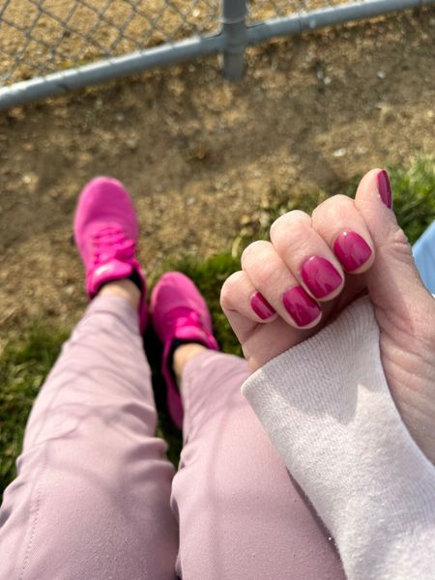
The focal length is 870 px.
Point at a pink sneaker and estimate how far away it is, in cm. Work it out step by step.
Location: (178, 326)
Edge pixels: (180, 272), (180, 428)
Size in pixels = 428 - 272 = 156 px
True size ≈ 22.0 cm
Distance = focal length · true size / size in pixels = 870 · 22.0 / 156 = 122.7 cm
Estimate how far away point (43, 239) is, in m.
1.26
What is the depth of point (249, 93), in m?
1.35
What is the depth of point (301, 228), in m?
0.65
